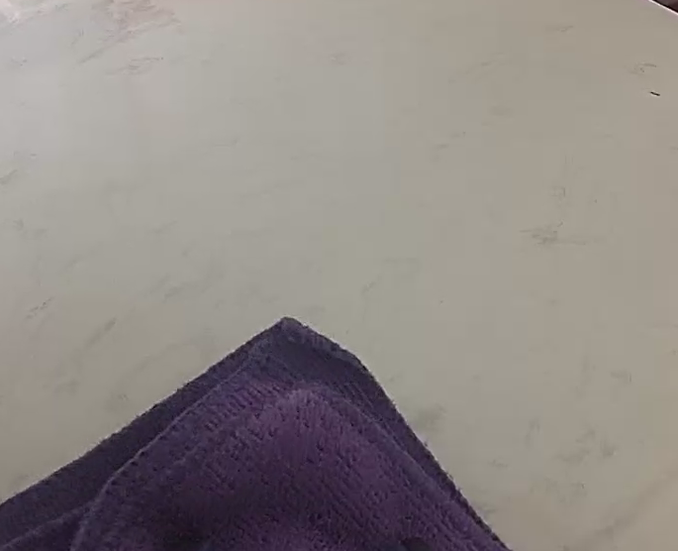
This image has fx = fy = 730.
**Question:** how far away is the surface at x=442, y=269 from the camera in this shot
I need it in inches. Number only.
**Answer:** 9.7

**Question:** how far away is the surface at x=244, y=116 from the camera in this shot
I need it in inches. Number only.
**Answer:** 12.5

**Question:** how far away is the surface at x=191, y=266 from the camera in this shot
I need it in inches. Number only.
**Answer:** 9.9

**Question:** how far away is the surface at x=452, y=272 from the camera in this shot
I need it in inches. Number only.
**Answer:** 9.7

